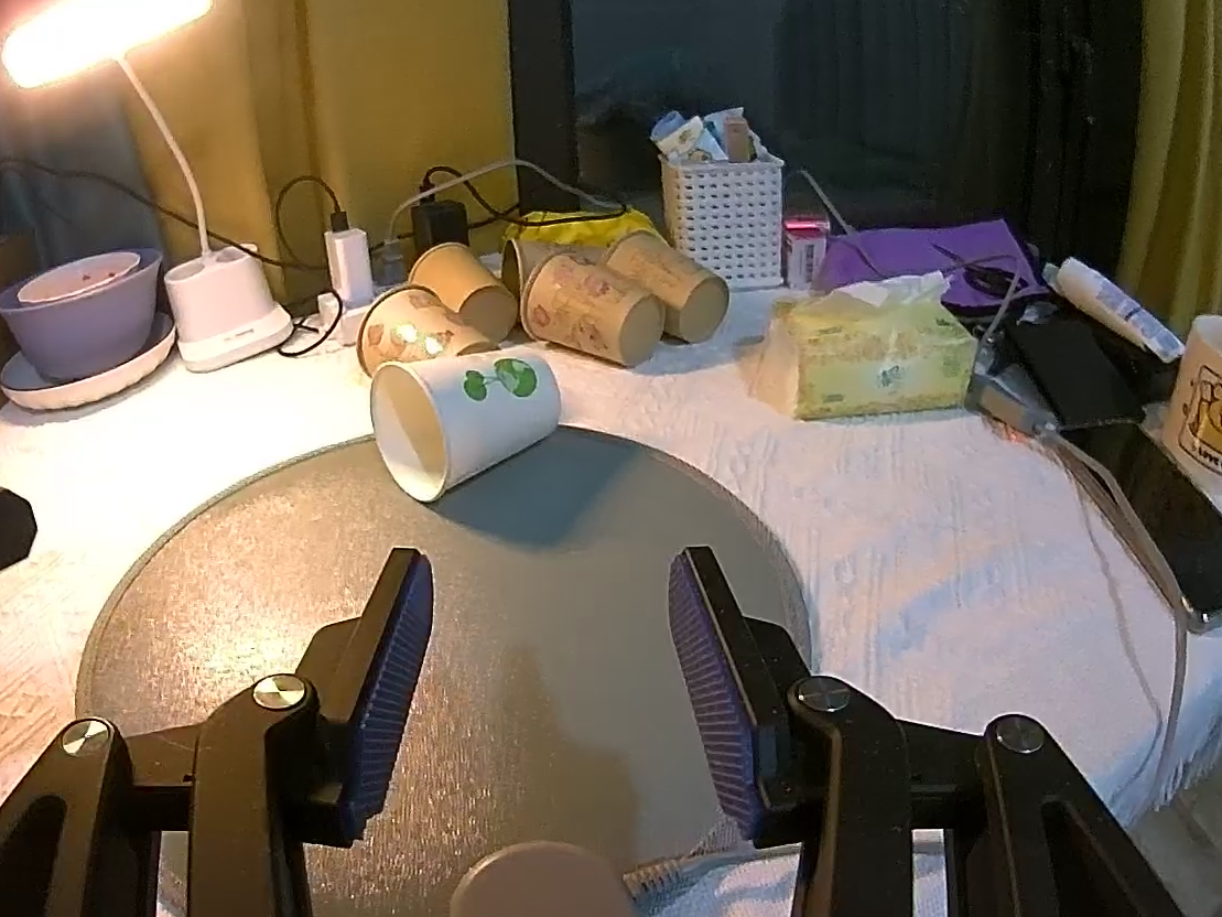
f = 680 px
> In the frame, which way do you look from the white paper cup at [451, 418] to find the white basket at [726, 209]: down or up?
up
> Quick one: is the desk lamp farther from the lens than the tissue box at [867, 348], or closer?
farther
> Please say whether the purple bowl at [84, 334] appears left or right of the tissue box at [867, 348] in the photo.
left
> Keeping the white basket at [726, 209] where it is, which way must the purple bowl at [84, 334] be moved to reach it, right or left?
right
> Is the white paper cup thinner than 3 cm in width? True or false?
false
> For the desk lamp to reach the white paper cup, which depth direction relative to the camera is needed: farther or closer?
closer
